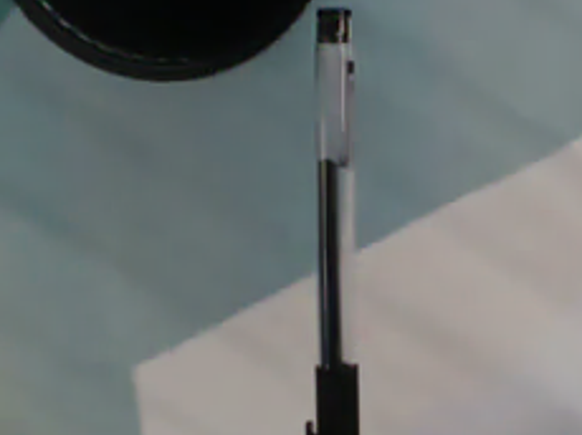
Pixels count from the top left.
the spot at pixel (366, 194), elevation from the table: 0.0 cm
